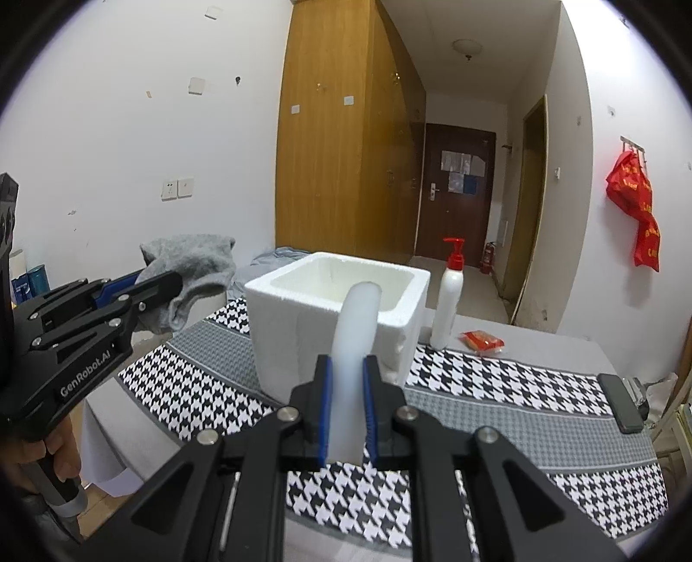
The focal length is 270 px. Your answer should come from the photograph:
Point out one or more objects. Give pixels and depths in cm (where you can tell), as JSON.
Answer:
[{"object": "white foam box", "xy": [334, 310]}, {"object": "table", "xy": [498, 411], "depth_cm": 31.0}, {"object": "white foam strip", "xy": [353, 346], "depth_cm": 12.6}]

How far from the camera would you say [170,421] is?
26.1cm

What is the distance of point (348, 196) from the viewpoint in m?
1.448

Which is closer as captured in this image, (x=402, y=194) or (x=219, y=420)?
(x=219, y=420)

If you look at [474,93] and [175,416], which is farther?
[474,93]

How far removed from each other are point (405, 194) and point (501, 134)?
198.5cm

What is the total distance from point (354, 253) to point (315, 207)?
0.370 metres

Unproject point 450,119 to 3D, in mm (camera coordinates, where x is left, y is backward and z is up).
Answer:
(-1490, -2970, 2509)

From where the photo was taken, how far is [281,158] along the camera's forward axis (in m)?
1.513

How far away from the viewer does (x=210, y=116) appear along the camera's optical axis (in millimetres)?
963

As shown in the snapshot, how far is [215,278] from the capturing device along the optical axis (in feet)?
0.502

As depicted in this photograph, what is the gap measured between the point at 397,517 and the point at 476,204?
3.891 m

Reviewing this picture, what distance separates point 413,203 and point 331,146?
2.071 m

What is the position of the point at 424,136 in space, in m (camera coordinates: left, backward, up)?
(-1.111, -3.193, 2.254)

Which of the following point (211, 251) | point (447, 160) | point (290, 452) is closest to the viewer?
point (290, 452)

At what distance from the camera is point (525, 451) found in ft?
0.777

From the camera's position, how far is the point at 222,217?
1.266 metres

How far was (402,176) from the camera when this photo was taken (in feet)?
7.715
